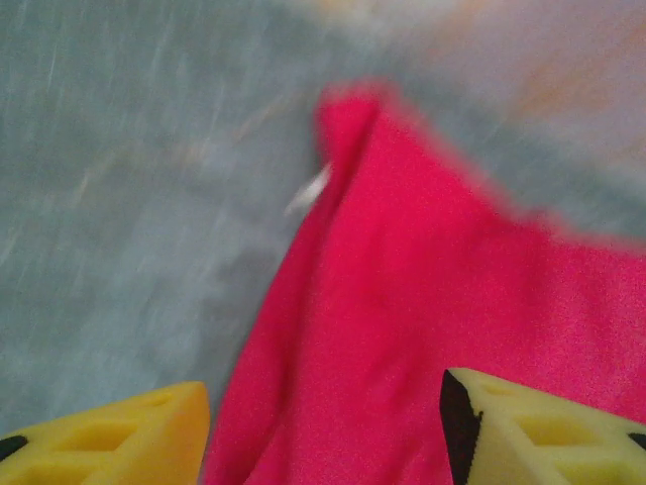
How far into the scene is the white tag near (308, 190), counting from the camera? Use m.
It's roughly 0.233 m from the lens.

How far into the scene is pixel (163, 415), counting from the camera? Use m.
It's roughly 0.073 m from the lens.

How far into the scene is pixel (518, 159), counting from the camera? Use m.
It's roughly 0.258 m from the lens.

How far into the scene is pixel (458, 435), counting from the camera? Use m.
It's roughly 0.082 m from the lens.

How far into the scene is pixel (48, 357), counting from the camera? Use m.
It's roughly 0.204 m from the lens.

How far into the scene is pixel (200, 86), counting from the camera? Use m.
It's roughly 0.226 m from the lens.

